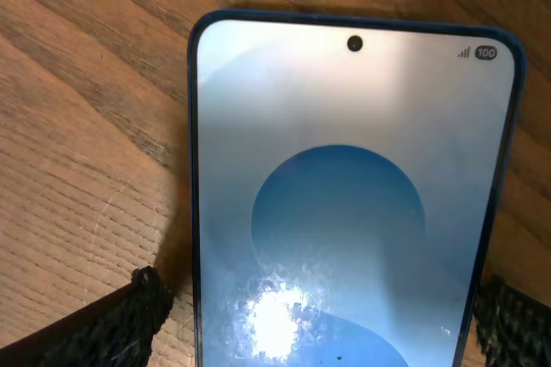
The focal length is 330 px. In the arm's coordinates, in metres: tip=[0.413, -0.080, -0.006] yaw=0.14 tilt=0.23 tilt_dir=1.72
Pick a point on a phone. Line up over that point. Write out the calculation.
Phone: at (352, 110)
Where the gripper would land: (316, 300)
Offset right in the image ~ 0.009 m
Offset up in the image ~ 0.053 m
Image right, in the arm's axes = (cos(yaw), sin(yaw)) = (cos(0.14), sin(0.14)) = (0.990, 0.140)
Image up, in the arm's axes = (-sin(yaw), cos(yaw)) = (-0.140, 0.990)
Move = offset right * image right + offset up * image up = 0.009 * (0.990, 0.140) + 0.053 * (-0.140, 0.990) = (0.001, 0.054) m
New position = tip + move = (0.413, -0.080) + (0.001, 0.054) = (0.414, -0.026) m
Distance to move = sqrt(0.001**2 + 0.054**2) = 0.054 m
Lined up already (within 0.02 m)? 0.054 >= 0.02, so no
